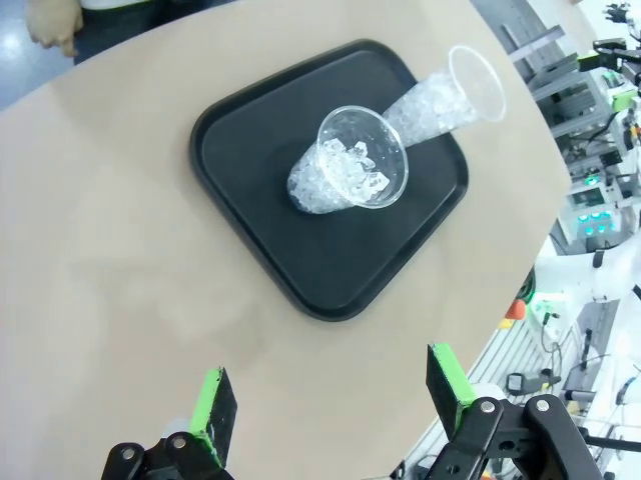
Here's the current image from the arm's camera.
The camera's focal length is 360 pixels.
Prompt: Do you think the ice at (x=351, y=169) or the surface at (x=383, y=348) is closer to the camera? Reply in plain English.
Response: I'd say the ice at (x=351, y=169).

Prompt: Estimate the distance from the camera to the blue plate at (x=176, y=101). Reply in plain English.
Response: I can't spot any blue plate.

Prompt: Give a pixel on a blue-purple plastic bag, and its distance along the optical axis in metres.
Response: This photo doesn't show any blue-purple plastic bag.

